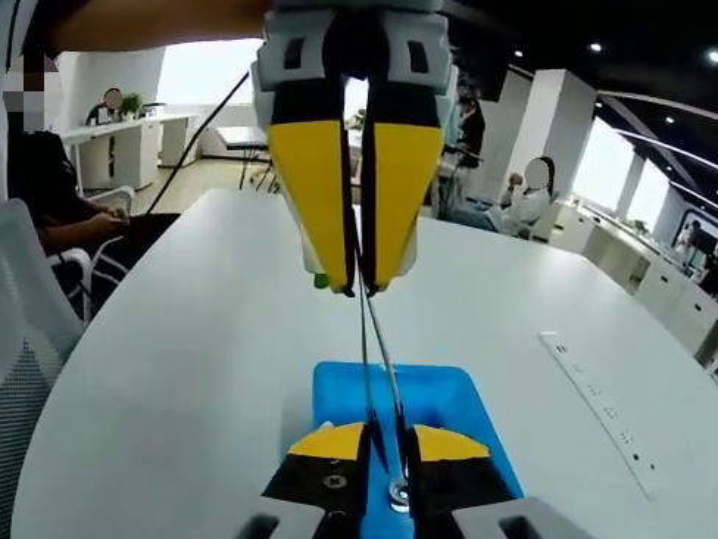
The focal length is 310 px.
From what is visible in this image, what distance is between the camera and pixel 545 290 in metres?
0.537

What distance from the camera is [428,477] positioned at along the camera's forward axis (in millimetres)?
67

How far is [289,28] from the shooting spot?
10.0 cm

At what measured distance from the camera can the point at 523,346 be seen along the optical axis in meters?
0.359

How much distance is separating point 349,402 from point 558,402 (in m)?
0.241

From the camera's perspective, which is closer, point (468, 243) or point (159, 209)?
point (468, 243)

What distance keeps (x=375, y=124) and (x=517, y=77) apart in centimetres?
487.6

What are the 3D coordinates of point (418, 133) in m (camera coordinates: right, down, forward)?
(0.017, -0.040, 0.084)

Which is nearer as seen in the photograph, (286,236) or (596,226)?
(286,236)

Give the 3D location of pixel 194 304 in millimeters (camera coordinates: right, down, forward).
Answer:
(-183, 36, 310)

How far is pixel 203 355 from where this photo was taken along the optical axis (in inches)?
9.91

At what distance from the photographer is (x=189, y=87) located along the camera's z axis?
334.1 centimetres

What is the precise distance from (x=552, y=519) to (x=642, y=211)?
21.155ft

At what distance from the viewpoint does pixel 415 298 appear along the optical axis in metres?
0.413

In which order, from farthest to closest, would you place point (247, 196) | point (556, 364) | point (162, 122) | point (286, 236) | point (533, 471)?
point (162, 122)
point (247, 196)
point (286, 236)
point (556, 364)
point (533, 471)

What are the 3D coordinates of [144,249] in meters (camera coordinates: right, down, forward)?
(-0.622, -0.065, 0.745)

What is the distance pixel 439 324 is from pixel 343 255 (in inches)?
12.57

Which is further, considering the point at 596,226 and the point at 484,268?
the point at 596,226

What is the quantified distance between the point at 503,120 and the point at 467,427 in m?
4.593

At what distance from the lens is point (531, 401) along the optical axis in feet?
0.896

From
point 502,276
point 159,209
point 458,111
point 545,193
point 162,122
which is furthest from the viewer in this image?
point 162,122

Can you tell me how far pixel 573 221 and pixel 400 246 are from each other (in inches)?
130.70

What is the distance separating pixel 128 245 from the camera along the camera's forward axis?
0.722 meters
